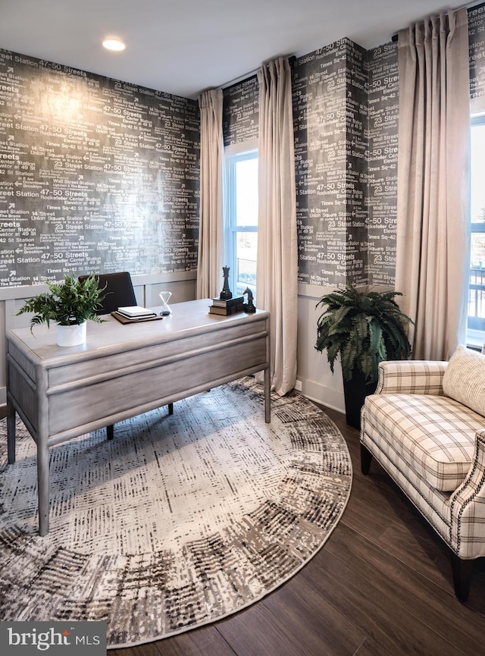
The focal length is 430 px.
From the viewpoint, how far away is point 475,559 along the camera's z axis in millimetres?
1591

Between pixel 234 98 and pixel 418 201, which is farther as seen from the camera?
pixel 234 98

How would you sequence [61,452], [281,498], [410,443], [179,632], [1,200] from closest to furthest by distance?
[179,632] < [410,443] < [281,498] < [61,452] < [1,200]

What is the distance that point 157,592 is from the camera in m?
1.58

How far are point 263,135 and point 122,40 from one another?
1.21 metres

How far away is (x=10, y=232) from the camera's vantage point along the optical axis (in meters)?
3.21

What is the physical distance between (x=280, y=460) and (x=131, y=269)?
231 cm

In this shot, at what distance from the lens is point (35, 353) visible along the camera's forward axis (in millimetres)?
1914

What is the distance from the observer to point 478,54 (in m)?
2.57

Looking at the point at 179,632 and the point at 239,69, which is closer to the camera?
the point at 179,632

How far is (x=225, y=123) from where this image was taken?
405cm

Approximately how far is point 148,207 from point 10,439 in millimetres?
2396

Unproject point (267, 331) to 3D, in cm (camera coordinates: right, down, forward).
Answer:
(18, 3, 296)

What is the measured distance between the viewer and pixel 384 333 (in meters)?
2.81

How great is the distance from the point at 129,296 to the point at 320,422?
1.65 meters

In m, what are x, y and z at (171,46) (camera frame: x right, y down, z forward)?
(-0.51, -2.01, 3.06)

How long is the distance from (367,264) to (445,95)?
118 cm

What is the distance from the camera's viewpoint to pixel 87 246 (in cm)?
362

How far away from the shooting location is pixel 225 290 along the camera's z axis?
2.84 m

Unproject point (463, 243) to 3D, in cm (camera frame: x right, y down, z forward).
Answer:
(137, -53, 265)

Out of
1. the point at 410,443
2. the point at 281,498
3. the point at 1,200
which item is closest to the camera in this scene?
the point at 410,443

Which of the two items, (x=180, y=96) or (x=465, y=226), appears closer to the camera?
(x=465, y=226)

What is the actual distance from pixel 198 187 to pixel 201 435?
2.65 m
